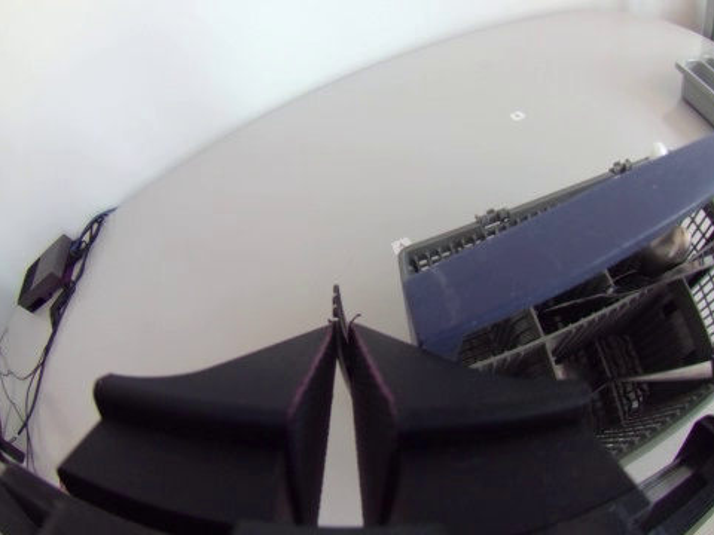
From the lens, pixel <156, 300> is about 40.9 centimeters away.
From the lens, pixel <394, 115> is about 43.1 centimeters away.
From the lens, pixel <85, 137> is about 45.4 centimeters away.
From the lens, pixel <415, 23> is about 47.8 centimeters away.
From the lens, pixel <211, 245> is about 42.2 centimeters away.
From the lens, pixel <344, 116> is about 46.7 centimeters away.
